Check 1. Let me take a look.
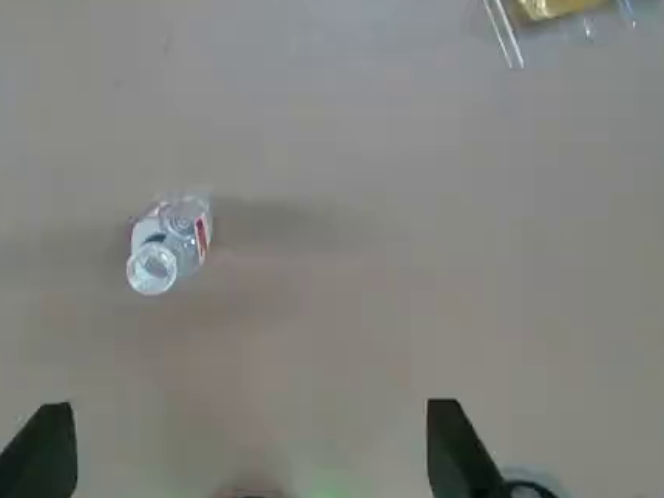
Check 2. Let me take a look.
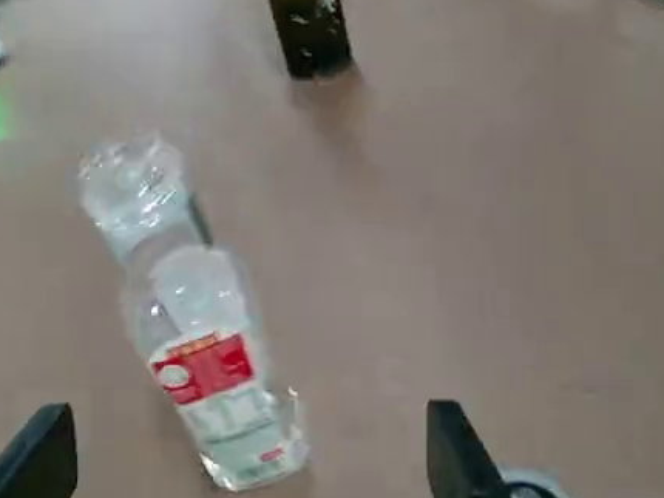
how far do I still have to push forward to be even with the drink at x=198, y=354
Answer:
3.3 inches along the approach axis.
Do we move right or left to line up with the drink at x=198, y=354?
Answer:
Left, that's it.
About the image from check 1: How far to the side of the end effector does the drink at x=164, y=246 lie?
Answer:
3.9 inches to the left, roughly.
